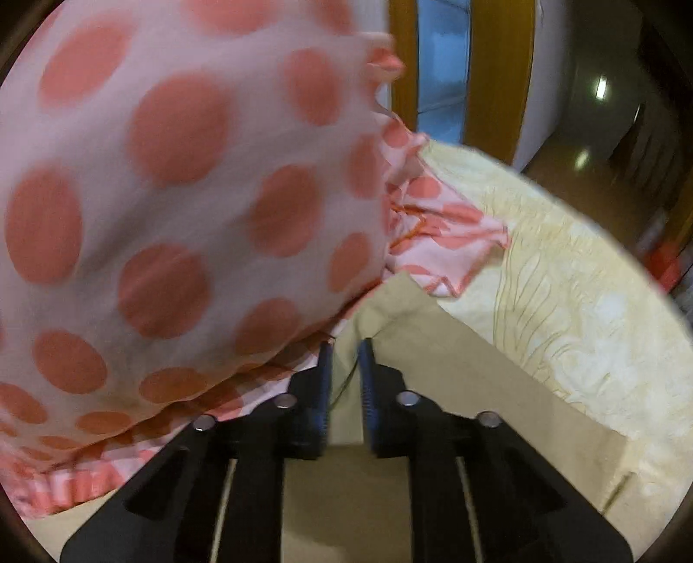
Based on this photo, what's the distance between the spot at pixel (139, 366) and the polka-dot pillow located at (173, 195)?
0.055m
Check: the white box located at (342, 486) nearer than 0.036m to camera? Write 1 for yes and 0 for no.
not in the image
